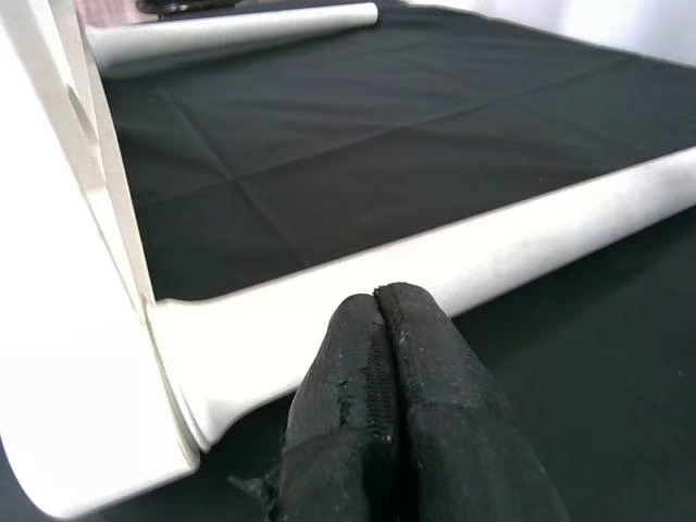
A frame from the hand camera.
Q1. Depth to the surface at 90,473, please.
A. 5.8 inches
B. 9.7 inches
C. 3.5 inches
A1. A.

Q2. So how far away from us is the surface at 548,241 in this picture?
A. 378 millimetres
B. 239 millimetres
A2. B.

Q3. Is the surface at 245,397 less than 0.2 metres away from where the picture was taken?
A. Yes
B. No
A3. A.

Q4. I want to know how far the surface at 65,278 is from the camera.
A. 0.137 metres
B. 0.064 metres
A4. A.

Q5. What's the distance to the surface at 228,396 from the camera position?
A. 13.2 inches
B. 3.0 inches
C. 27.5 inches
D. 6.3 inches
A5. D.

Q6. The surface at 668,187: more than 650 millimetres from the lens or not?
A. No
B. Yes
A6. A.

